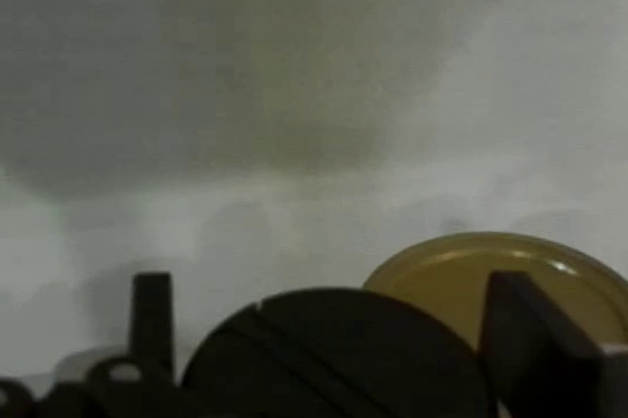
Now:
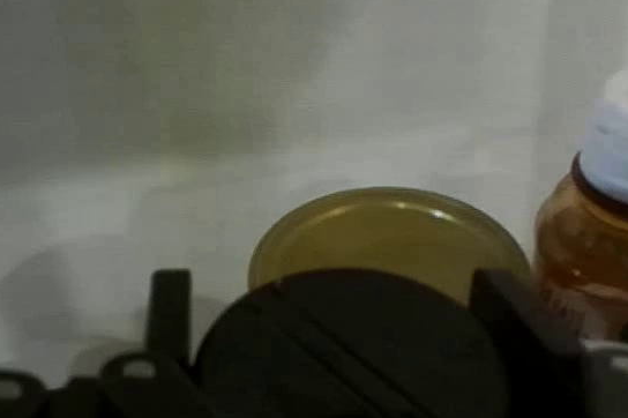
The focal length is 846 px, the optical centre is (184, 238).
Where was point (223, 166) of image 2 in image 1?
[325, 180]
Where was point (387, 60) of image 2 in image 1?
[503, 76]
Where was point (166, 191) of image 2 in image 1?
[266, 203]
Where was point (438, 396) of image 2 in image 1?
moved
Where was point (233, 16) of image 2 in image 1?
[347, 28]
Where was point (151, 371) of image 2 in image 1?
on the gripper
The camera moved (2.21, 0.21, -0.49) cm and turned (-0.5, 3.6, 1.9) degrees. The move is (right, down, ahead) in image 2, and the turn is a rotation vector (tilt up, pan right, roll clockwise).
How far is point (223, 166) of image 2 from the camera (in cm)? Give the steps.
Match in image 1: (325, 180)
Lens distortion: small
With the camera's turn undone = (325, 180) rotated by (0.5, -3.6, -1.9) degrees = (269, 169)
Parallax in x = 269 - 223 = 46 px
Pixels from centre = 269 - 184 = 85 px
Depth = (focal length × move right - pixels from centre × move ahead) / parallax = (846 × 2.21 - 85 × (-0.49)) / 46 = (1869.66 - (-41.65)) / 46 = 1911.31 / 46 = 41.6 cm
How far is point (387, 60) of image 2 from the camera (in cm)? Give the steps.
Match in image 1: (503, 76)
Lens distortion: small
With the camera's turn undone = (503, 76) rotated by (0.5, -3.6, -1.9) degrees = (439, 62)
Parallax in x = 439 - 387 = 52 px
Pixels from centre = 439 - 184 = 255 px
Depth = (focal length × move right - pixels from centre × move ahead) / parallax = (846 × 2.21 - 255 × (-0.49)) / 52 = (1869.66 - (-124.95)) / 52 = 1994.61 / 52 = 38.4 cm
